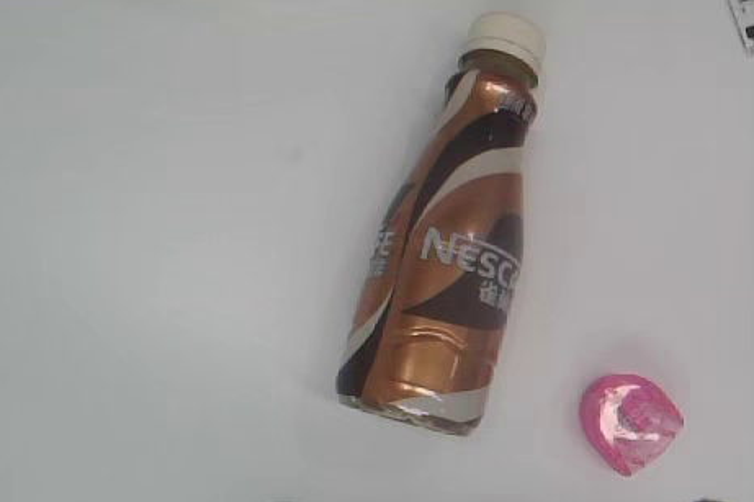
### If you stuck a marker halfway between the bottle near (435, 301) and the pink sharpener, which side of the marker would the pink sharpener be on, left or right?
right

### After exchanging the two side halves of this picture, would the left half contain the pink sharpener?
yes

